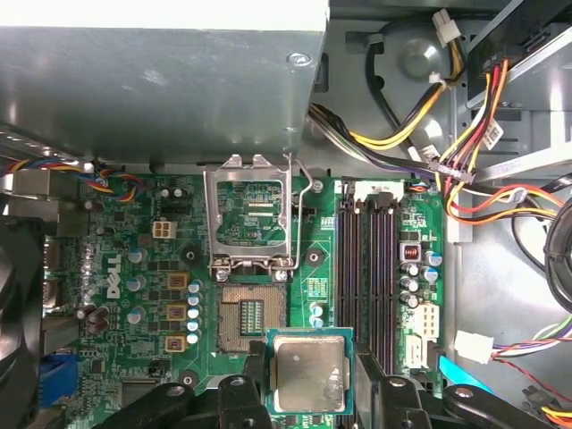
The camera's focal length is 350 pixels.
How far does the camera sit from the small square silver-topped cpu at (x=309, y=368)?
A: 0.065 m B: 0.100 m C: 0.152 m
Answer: C
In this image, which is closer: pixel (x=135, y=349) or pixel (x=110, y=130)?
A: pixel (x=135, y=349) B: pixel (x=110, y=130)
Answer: B
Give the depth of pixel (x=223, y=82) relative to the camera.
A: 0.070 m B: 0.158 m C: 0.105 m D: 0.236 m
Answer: C
